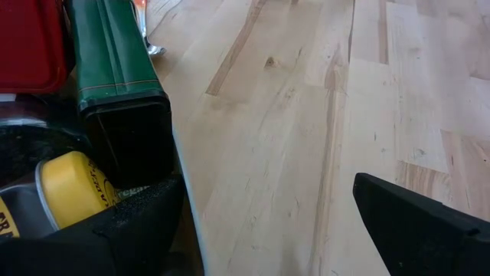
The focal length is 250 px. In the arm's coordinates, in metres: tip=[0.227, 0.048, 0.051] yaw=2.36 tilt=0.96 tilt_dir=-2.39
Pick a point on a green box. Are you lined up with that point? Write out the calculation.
Green box: at (115, 69)
Where the gripper would land if lowered straight down: (258, 227)
Error right in the image ≈ -0.056 m
Error up in the image ≈ 0.018 m
Image right, in the arm's axes = (cos(yaw), sin(yaw)) = (cos(2.36), sin(2.36)) = (-0.710, 0.704)
Image up, in the arm's axes = (-sin(yaw), cos(yaw)) = (-0.704, -0.710)
Move = error right · image right + error up · image up = -0.056 · (-0.710, 0.704) + 0.018 · (-0.704, -0.710) = (0.027, -0.052) m
Goal = tip + move = (0.227, 0.048) + (0.027, -0.052) = (0.254, -0.004) m
Length of the move = √(0.027² + (-0.052)²) = 0.059 m
Lined up (within 0.02 m)? 0.059 ≥ 0.02, so no
